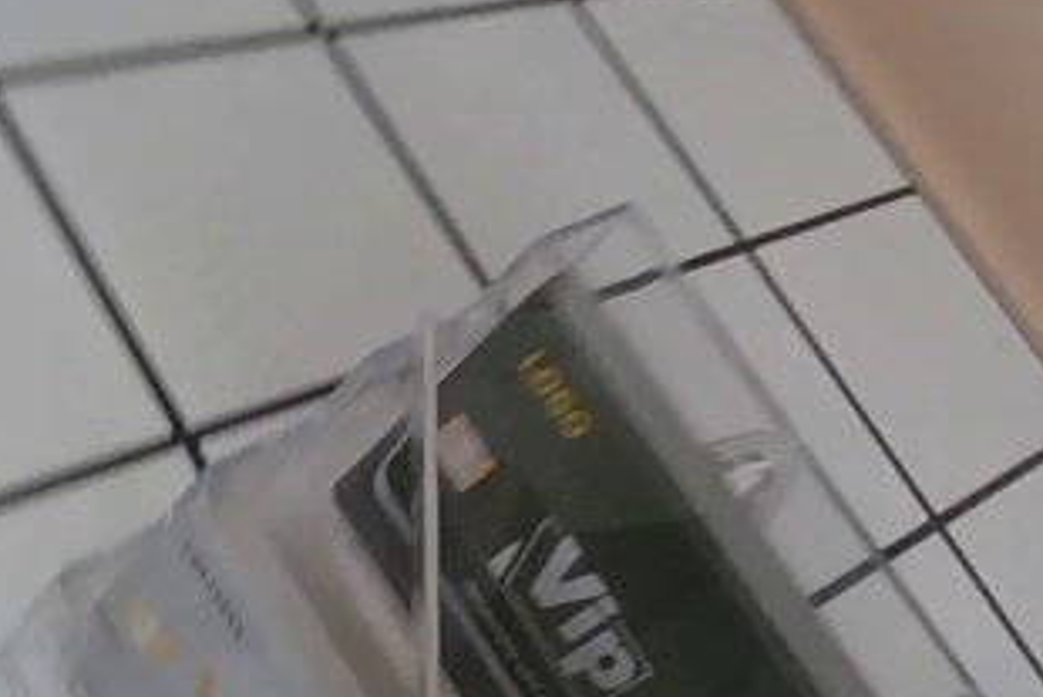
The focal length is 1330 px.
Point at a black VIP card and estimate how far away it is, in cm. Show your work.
Location: (637, 691)
Edge pixels: (459, 696), (734, 508)
Apparent size = √((734 − 459)² + (696 − 508)²) = 333 px
Physical size ≈ 5.4 cm
Distance = focal length × physical size ÷ apparent size = 1330 × 5.4 ÷ 333 = 21.6 cm
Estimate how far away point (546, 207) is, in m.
0.369
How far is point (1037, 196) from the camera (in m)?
0.459
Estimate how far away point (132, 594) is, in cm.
22.7
